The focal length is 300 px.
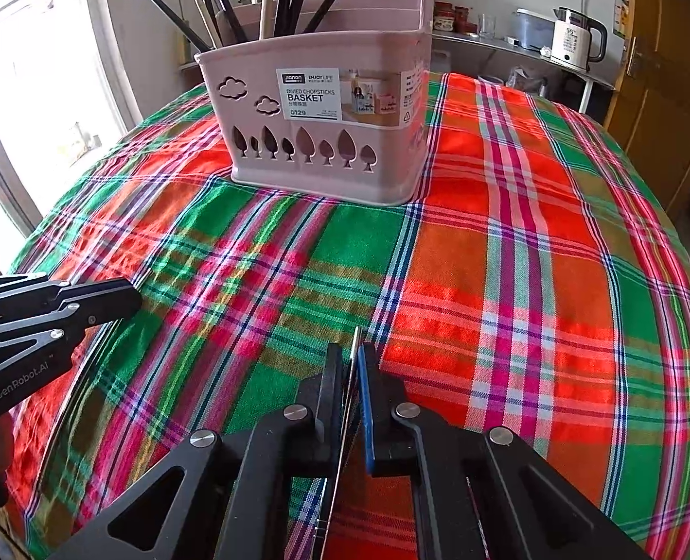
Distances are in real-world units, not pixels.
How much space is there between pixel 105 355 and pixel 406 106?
0.733ft

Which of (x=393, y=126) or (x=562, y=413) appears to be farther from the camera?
(x=393, y=126)

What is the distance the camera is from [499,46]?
2.300 feet

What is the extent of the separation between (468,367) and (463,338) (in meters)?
0.014

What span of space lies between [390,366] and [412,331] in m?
0.020

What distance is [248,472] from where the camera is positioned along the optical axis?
2.13 inches

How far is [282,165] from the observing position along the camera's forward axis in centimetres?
19.6

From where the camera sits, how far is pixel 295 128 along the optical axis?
167 millimetres

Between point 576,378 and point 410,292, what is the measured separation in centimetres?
9.8

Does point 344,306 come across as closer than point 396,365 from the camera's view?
No

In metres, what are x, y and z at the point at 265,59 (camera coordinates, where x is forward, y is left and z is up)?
(0.131, 0.045, 0.124)

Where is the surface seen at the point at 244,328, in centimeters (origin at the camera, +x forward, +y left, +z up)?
(14.0, 4.9, -2.4)

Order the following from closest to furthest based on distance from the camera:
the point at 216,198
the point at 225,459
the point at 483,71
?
the point at 225,459
the point at 216,198
the point at 483,71

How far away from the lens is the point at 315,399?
3.39 inches

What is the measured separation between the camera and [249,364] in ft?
0.422

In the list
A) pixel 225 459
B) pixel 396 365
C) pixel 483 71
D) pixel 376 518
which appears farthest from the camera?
pixel 483 71

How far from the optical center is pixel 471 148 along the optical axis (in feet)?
0.738

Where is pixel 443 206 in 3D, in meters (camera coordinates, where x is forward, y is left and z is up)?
(0.179, -0.063, 0.047)

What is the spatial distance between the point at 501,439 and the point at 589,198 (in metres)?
0.231

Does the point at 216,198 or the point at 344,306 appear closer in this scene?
the point at 344,306

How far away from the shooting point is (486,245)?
0.158m

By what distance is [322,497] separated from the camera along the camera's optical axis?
0.093 m

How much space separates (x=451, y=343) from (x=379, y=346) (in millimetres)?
33
